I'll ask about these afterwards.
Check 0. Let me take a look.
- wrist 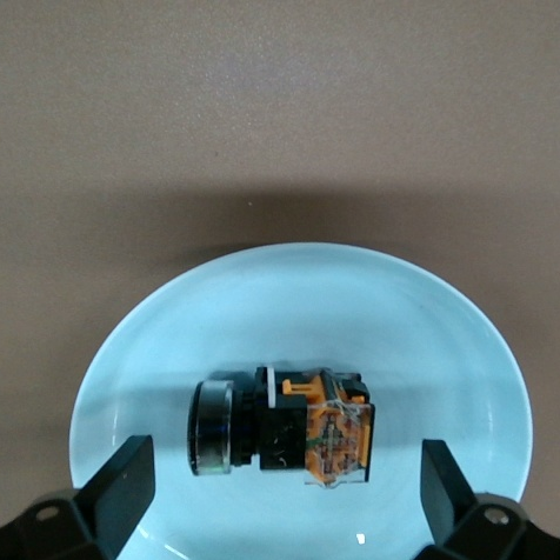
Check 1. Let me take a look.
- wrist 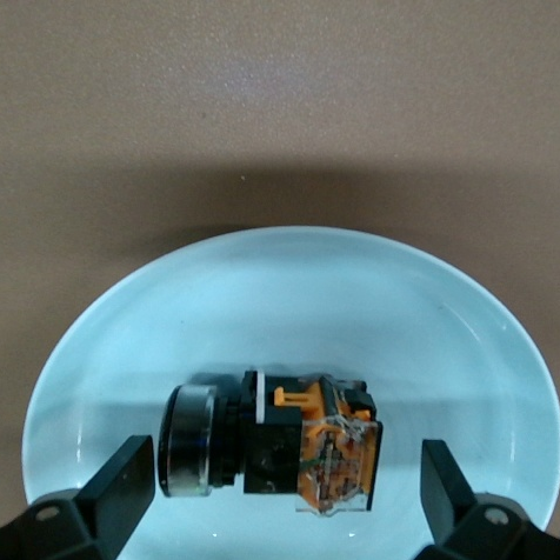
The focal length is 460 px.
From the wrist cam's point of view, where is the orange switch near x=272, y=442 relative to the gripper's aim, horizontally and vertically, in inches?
0.2 left, then 0.6 up

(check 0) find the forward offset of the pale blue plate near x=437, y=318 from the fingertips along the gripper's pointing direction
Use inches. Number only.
0.8

